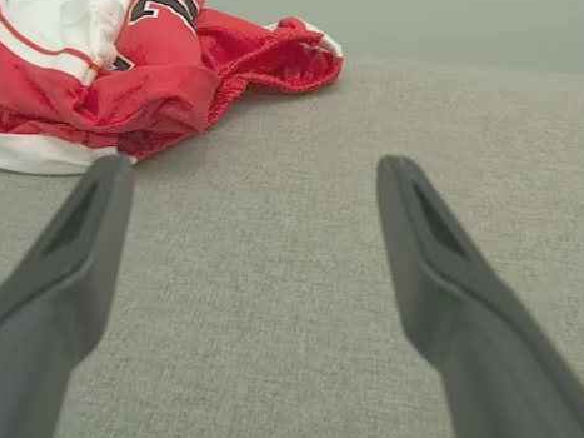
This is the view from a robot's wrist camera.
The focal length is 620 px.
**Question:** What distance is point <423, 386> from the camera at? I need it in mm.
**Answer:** I'd say 240 mm.

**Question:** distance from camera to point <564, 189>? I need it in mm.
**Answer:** It's roughly 336 mm from the lens.

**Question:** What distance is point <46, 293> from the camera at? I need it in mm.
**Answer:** I'd estimate 80 mm.

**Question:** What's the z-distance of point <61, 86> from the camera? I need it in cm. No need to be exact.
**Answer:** Maybe 30 cm.

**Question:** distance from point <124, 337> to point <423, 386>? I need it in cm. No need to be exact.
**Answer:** Looks like 12 cm.

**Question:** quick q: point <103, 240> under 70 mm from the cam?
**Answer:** Nope.

